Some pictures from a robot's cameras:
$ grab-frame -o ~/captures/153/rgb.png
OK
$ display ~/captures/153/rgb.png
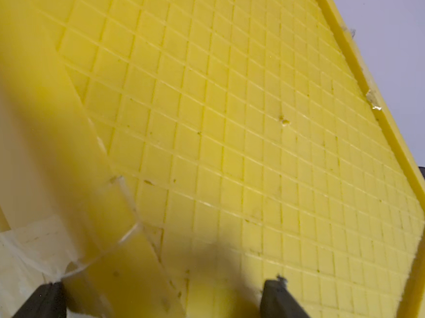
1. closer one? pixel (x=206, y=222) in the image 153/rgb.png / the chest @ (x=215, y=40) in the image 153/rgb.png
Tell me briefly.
Looks like pixel (x=206, y=222) in the image 153/rgb.png.
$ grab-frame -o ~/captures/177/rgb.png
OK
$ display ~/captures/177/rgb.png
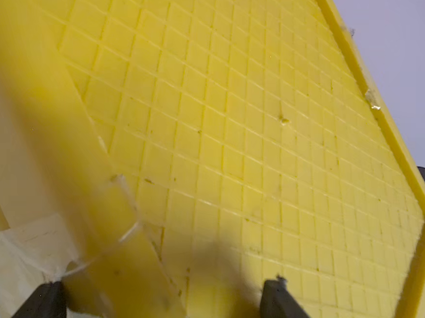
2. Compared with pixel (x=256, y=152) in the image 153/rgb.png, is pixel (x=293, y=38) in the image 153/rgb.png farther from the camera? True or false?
true
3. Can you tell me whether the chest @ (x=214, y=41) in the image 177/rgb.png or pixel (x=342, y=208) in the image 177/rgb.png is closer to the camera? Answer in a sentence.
It's the chest @ (x=214, y=41) in the image 177/rgb.png.
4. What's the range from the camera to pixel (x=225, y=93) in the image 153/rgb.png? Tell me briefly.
4.6 inches, roughly.
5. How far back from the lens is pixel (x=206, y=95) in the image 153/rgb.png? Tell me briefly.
4.3 inches or so.
